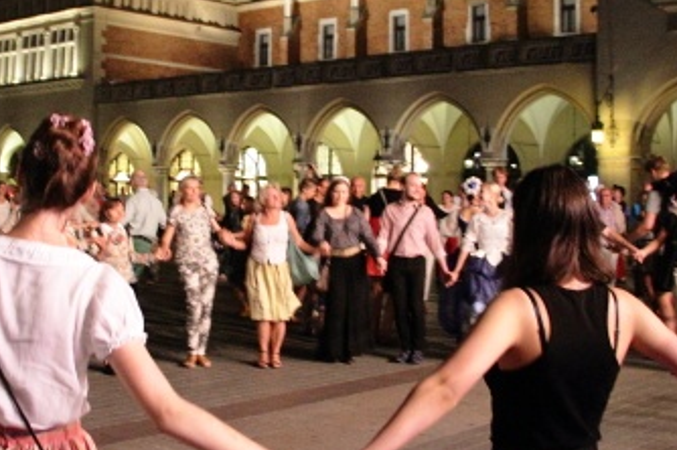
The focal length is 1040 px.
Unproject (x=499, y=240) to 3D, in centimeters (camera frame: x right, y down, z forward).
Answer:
(177, 16, 1159)

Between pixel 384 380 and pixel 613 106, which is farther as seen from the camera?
pixel 613 106

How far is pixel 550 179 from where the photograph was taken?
290 cm

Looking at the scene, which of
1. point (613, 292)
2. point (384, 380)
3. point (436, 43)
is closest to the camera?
point (613, 292)

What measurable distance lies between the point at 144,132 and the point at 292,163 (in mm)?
5626

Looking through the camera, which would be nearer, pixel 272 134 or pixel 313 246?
pixel 313 246

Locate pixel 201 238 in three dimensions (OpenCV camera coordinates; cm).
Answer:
(-141, 13, 1060)

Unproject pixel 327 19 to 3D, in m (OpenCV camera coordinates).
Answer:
(-0.44, -8.08, 40.36)

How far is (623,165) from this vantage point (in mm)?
24183

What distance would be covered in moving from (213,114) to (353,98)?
5.89 metres

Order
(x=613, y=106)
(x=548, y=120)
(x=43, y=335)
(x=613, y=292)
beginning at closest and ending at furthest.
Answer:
(x=43, y=335) < (x=613, y=292) < (x=613, y=106) < (x=548, y=120)

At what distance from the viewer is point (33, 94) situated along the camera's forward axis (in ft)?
134

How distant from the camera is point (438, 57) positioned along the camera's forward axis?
2847 centimetres

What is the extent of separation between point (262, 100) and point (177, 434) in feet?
100

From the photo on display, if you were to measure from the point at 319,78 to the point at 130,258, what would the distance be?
21.0 meters

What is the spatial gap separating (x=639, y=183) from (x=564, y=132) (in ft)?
25.3

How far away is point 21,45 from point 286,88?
1606 cm

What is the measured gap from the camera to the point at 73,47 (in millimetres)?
39694

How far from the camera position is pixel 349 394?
9.01 meters

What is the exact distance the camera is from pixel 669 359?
2.98m

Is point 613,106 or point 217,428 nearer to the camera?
point 217,428

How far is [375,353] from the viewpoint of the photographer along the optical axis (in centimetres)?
1172

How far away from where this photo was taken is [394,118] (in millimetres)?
29118
